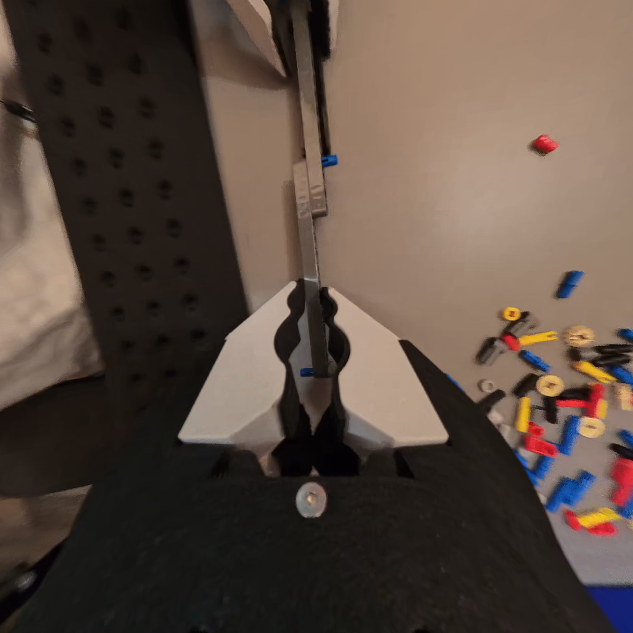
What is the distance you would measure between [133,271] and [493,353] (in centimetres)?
21.7

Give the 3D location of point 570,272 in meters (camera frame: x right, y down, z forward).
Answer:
(0.142, -0.024, 0.148)

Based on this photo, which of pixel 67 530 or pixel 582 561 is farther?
pixel 67 530

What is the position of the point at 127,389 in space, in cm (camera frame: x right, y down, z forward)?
(-12.1, 4.7, 17.0)

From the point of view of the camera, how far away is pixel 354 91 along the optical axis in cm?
15.1

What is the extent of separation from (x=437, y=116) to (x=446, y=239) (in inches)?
2.64

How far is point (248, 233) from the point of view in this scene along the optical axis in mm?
169

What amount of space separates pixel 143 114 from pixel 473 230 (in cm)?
19.5

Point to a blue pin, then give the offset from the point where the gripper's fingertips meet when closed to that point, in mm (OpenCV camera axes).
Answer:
(306, 372), offset (-5, 50, 12)

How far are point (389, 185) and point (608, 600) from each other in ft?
0.931

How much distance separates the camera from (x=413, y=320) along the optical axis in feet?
0.538

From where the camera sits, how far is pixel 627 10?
0.432ft

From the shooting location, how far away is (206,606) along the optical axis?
38 mm

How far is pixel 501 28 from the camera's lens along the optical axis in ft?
0.455

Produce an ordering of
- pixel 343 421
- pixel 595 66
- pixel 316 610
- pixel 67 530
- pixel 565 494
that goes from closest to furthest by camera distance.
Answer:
pixel 316 610 < pixel 343 421 < pixel 595 66 < pixel 565 494 < pixel 67 530

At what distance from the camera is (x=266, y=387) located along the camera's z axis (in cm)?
7.7

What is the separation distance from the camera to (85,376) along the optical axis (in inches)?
9.12
